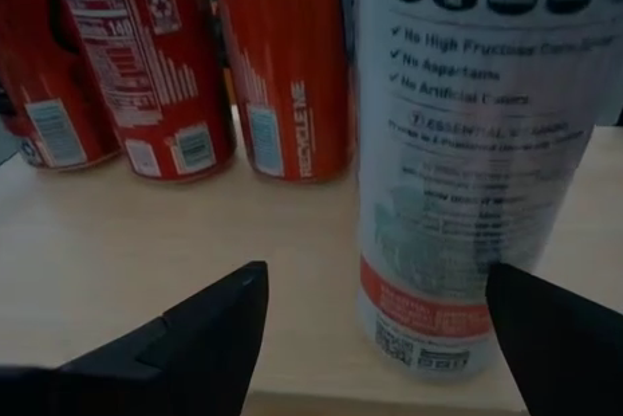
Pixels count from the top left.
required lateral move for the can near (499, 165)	Right.
